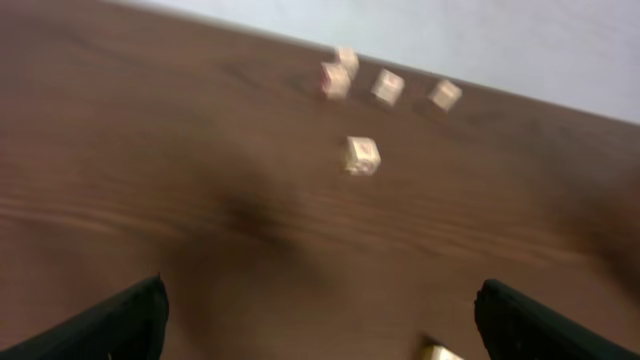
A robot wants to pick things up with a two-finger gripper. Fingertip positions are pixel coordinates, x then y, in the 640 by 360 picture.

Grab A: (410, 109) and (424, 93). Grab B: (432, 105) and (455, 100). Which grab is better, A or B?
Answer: B

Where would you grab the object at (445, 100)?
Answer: [[428, 89], [452, 112]]

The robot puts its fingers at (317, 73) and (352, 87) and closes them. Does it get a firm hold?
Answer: Yes

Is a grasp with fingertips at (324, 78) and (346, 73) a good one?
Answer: No

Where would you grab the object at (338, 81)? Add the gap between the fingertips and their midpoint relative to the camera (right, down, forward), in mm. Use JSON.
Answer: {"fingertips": [[312, 81], [357, 71]], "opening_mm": 90, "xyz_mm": [20, -158, 489]}

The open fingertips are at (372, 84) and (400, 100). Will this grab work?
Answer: Yes

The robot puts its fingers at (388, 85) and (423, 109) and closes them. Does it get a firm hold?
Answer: No

